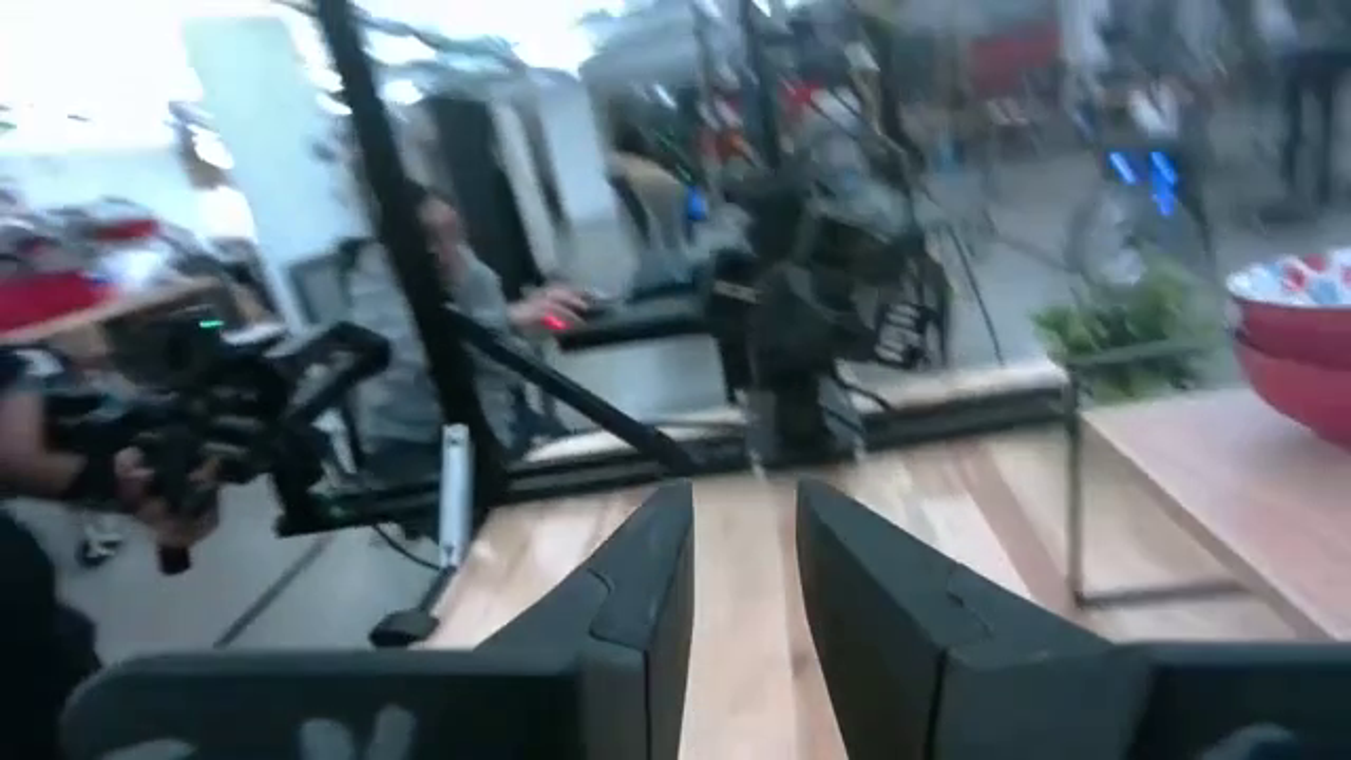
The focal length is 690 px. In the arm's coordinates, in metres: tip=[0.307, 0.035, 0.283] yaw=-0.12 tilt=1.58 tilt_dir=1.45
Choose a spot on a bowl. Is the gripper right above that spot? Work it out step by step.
Bowl: pixel (1301, 389)
Going straight down, the gripper lands: below the image
Offset right in the image ≈ 0.268 m
Offset up in the image ≈ 0.201 m
Image right, in the arm's axes = (cos(yaw), sin(yaw)) = (cos(-0.12), sin(-0.12)) = (0.993, -0.120)
Image up, in the arm's axes = (-sin(yaw), cos(yaw)) = (0.120, 0.993)
Move = offset right × image right + offset up × image up = 0.268 × (0.993, -0.120) + 0.201 × (0.120, 0.993) = (0.290, 0.167) m
New position = tip + move = (0.307, 0.035) + (0.290, 0.167) = (0.597, 0.202) m
Length of the move = √(0.290² + 0.167²) = 0.335 m
Lined up (within 0.02 m)? 0.335 ≥ 0.02, so no
